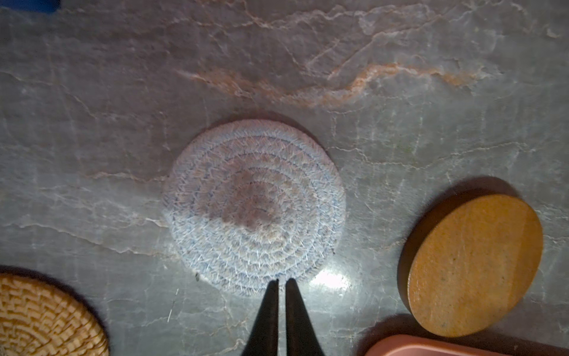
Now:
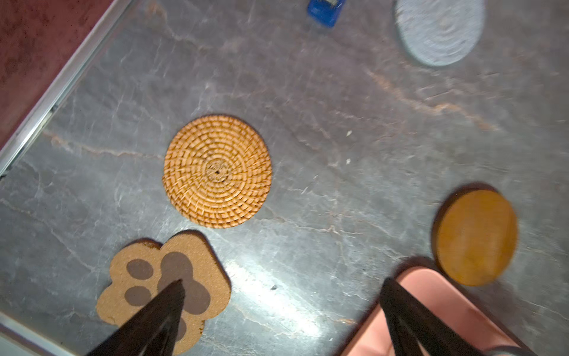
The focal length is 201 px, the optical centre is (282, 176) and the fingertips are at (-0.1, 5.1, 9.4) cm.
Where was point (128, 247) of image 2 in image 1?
out of view
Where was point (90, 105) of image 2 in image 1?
out of view
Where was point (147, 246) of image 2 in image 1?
out of view
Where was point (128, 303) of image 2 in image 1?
out of view
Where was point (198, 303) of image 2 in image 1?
out of view
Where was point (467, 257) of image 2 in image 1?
[461, 303]
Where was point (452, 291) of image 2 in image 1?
[448, 354]
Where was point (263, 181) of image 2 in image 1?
[87, 342]
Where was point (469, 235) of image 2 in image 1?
[459, 274]
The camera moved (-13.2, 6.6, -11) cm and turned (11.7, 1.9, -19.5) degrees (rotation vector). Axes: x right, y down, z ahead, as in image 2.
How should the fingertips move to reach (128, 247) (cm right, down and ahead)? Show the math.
Match in image 1: out of view, so can't triangulate
Estimated depth ~ 19.8 cm
Right of the camera ~ -15.2 cm
Down from the camera ~ 6.6 cm
Offset = (right, down, depth) - fingertips = (-15.2, 6.6, 19.8) - (-0.1, 5.1, 9.4) = (-15.1, 1.5, 10.4) cm
Would closing now pinch that exact spot? no
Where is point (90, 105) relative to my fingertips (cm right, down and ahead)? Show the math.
Match in image 1: out of view, so can't triangulate
Estimated depth ~ 19.3 cm
Right of the camera ~ -18.5 cm
Down from the camera ~ -6.4 cm
Offset = (right, down, depth) - fingertips = (-18.5, -6.4, 19.3) - (-0.1, 5.1, 9.4) = (-18.4, -11.5, 9.9) cm
Would closing now pinch that exact spot? no
